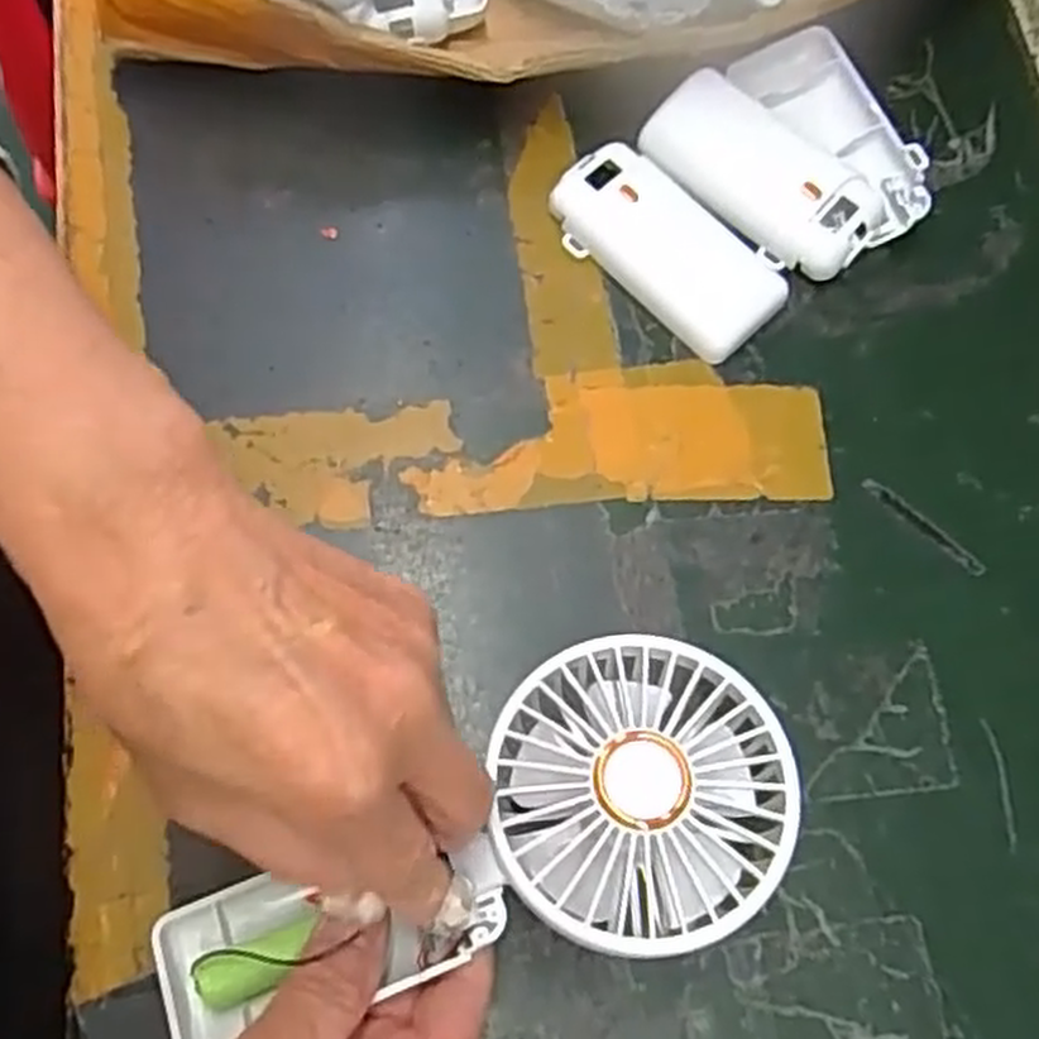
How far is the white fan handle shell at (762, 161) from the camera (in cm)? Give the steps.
Endpoints: (662, 103), (863, 249)
Real size ≈ 9.6 cm
Size in the image = √((863 - 662)² + (249 - 103)²) = 248 px
Focal length ≈ 1010 px
Depth = focal length × real size / size in the image = 1010 × 9.6 / 248 = 39.1 cm
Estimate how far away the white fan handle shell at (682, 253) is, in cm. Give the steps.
Endpoints: (566, 170), (757, 330)
Real size ≈ 9.5 cm
Size in the image = √((757 - 566)² + (330 - 170)²) = 249 px
Depth = focal length × real size / size in the image = 1010 × 9.5 / 249 = 38.5 cm
